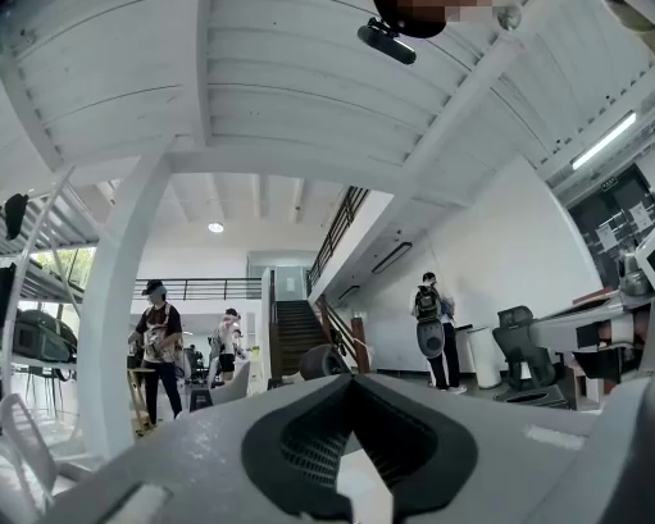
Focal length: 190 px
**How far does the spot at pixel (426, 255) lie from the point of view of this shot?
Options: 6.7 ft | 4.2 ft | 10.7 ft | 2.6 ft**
10.7 ft

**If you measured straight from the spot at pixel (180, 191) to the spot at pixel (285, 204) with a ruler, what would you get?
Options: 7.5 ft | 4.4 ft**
7.5 ft

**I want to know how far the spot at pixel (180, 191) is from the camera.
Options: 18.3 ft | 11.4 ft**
11.4 ft

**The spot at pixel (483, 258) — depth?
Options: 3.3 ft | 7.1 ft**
7.1 ft

